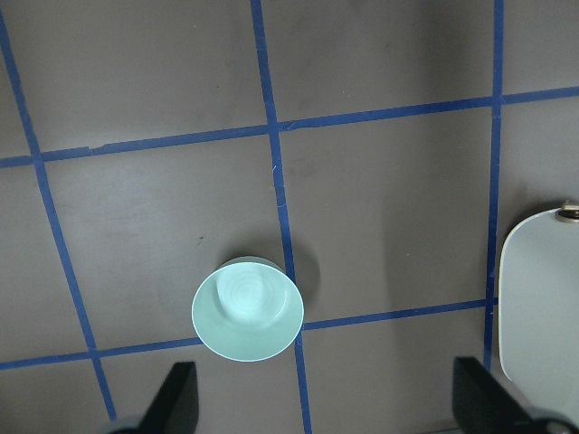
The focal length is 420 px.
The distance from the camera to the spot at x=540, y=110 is 442 millimetres.
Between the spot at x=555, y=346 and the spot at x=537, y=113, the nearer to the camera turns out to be the spot at x=537, y=113.
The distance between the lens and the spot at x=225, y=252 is 469 millimetres.
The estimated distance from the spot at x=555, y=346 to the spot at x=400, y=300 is 215 millimetres.
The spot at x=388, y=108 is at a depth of 432 millimetres.
